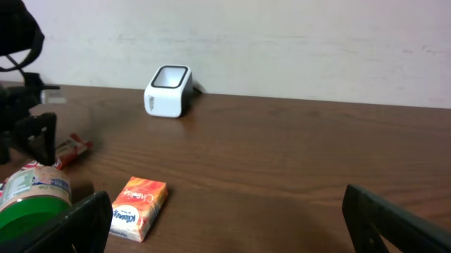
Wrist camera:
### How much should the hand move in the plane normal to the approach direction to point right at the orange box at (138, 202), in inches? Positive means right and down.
-4.0, 5.0

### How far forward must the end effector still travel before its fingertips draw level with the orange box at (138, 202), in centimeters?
13.7

